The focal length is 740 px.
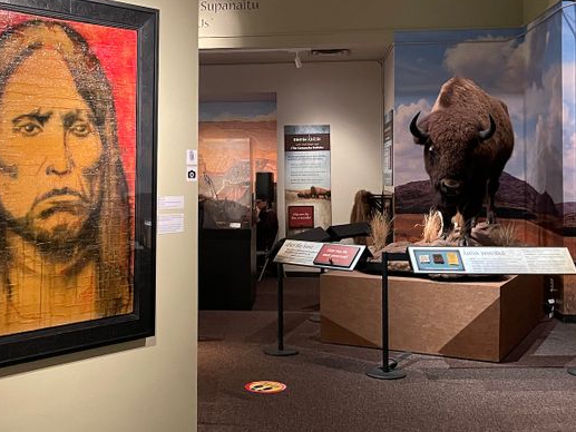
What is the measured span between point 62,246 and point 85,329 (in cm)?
35

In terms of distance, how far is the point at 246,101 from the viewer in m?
12.0

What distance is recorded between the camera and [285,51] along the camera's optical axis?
421 inches

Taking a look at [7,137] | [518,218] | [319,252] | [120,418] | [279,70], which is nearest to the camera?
[7,137]

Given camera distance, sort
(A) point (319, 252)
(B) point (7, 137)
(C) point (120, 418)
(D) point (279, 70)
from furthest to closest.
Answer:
1. (D) point (279, 70)
2. (A) point (319, 252)
3. (C) point (120, 418)
4. (B) point (7, 137)

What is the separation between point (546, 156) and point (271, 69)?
4.88 meters

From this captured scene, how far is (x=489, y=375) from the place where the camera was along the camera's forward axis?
19.4ft

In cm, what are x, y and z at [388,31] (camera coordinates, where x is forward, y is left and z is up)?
(974, -131, 242)

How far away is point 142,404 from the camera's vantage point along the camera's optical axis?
323 cm

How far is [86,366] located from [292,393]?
2581 mm

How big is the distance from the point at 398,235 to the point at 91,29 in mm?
7417

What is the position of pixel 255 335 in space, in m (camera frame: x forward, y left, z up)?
(7.28, 0.32, -1.15)

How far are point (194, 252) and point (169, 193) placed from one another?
0.31m

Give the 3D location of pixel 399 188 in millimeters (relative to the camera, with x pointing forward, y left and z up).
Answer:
(9783, -1431, 364)

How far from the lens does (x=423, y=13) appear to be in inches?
382

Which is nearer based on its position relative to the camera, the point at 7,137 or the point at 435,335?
the point at 7,137

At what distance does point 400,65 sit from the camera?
9.72 metres

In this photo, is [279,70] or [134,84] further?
[279,70]

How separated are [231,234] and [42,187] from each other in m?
6.07

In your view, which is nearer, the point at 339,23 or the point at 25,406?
the point at 25,406

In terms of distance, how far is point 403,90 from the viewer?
973cm

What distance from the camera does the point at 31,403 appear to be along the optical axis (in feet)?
9.22

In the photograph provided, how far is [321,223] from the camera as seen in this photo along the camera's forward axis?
12041mm
